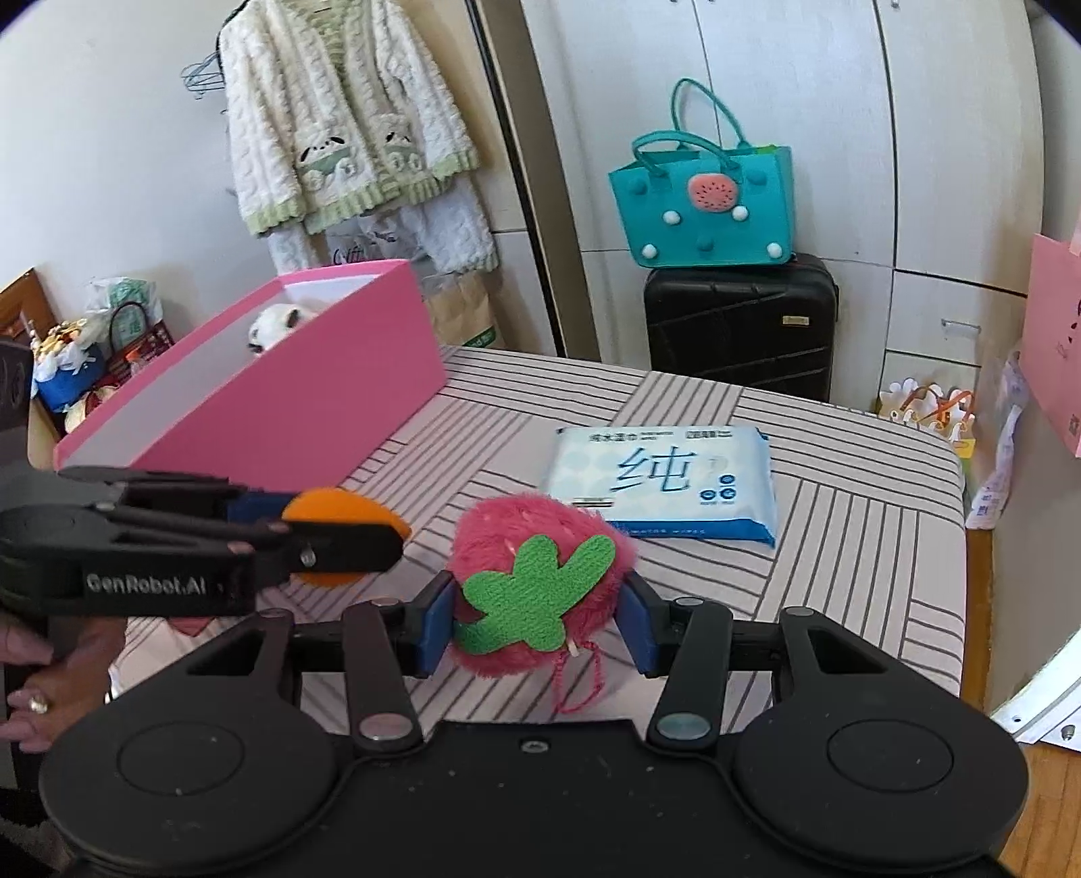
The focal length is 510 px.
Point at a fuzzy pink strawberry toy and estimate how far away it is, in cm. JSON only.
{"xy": [534, 581], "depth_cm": 13.3}
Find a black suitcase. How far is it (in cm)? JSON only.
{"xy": [744, 325], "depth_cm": 78.3}
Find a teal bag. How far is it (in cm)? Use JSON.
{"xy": [703, 210], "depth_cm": 71.7}
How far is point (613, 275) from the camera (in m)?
1.081
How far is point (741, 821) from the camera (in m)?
0.038
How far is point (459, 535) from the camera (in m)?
0.151
